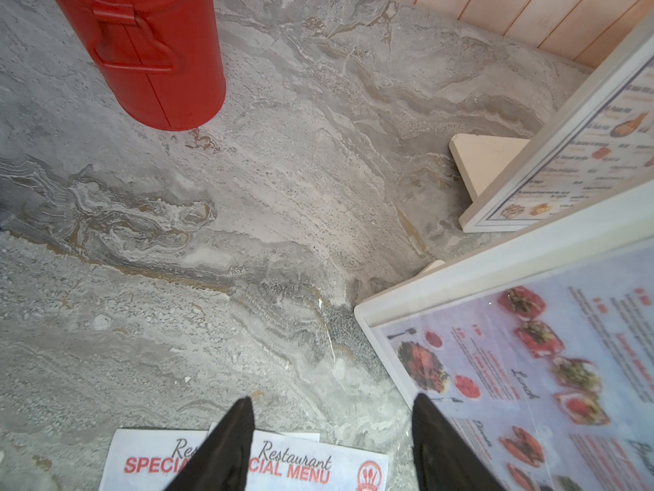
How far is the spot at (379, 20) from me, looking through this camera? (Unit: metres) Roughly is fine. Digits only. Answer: 0.33
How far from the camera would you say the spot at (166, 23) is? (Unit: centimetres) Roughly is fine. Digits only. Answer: 16
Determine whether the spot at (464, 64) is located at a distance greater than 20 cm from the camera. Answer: yes
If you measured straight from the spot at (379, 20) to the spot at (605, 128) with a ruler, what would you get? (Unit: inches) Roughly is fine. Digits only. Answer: 10
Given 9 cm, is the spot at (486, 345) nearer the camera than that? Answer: no
